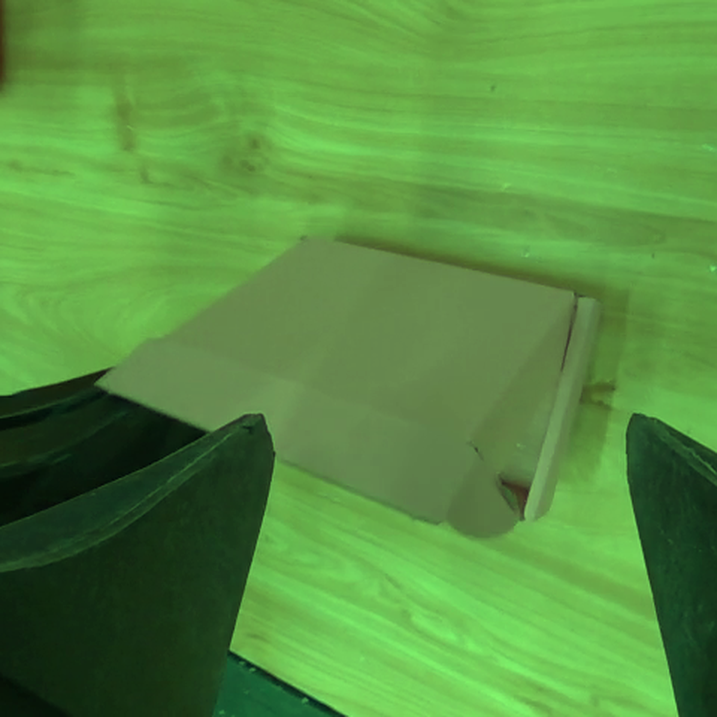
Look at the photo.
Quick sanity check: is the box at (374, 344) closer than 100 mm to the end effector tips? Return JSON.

{"answer": true}

